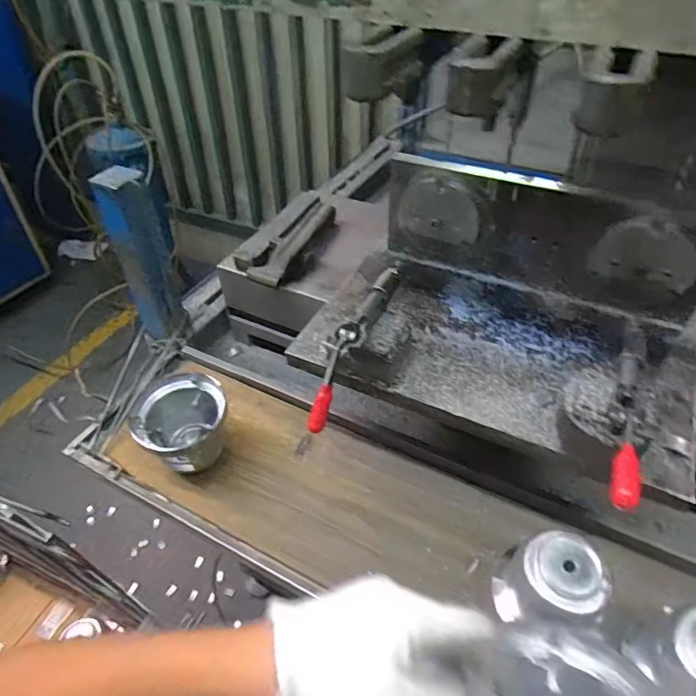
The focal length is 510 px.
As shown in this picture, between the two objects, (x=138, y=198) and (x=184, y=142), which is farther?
(x=184, y=142)

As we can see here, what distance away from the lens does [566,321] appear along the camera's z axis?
504mm

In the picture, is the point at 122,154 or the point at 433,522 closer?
the point at 433,522

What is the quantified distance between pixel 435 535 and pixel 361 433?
0.128 meters

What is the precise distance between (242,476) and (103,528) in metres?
0.968

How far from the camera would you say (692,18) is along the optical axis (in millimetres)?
254

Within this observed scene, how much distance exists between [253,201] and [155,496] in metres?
1.515

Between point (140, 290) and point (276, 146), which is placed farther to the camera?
point (276, 146)

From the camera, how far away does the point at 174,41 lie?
1.504 meters

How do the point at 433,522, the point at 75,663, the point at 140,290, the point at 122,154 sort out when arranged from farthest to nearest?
the point at 122,154, the point at 140,290, the point at 433,522, the point at 75,663

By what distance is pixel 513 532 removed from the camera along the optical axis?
47.7cm

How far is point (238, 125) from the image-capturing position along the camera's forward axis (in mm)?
1648

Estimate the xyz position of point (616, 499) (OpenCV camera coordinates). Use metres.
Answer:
(0.148, 0.083, 0.277)

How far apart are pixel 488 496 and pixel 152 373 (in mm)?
420

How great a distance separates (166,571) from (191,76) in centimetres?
143.1

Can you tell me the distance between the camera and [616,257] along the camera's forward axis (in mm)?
468

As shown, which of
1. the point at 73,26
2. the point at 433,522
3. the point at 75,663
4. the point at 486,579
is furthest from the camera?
the point at 73,26

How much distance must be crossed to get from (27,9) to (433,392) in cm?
171.9

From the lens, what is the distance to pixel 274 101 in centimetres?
153.4

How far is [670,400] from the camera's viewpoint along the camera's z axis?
0.427 meters

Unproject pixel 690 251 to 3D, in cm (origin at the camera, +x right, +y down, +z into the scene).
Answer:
(29.9, -8.4, 44.2)

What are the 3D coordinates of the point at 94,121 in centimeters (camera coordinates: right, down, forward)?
(-82.4, -73.6, 164.3)

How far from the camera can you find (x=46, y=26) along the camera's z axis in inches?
55.54
